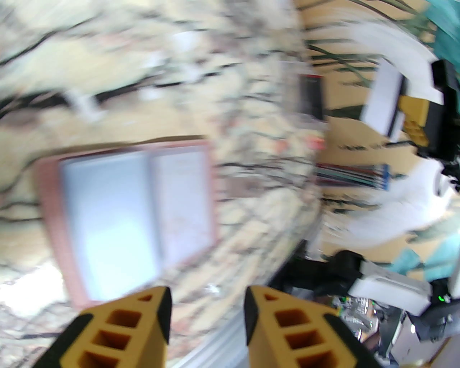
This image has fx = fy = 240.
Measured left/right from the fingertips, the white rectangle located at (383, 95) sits 20.1 cm right.
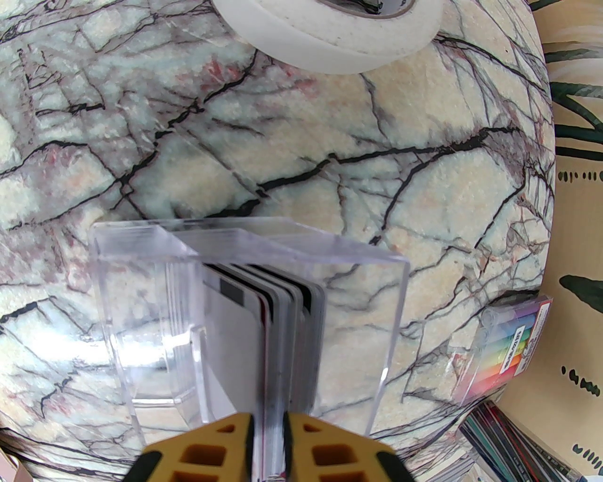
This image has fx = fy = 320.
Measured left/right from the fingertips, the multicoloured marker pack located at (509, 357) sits 22.8 cm right.
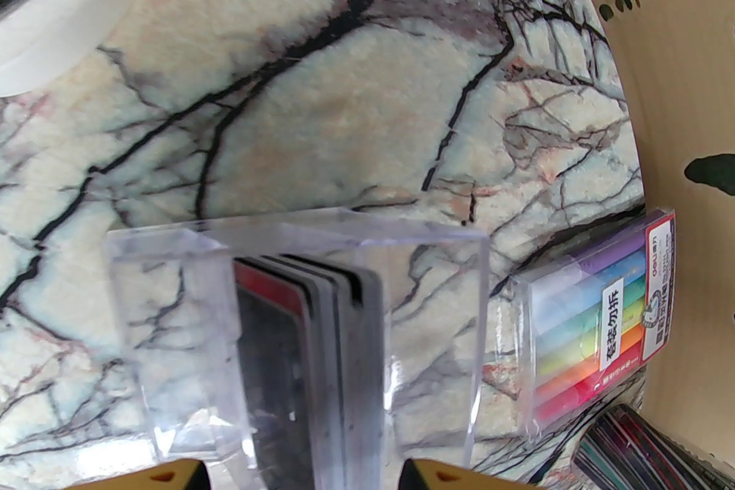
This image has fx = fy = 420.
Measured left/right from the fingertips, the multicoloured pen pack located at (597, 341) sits 15.0 cm right.
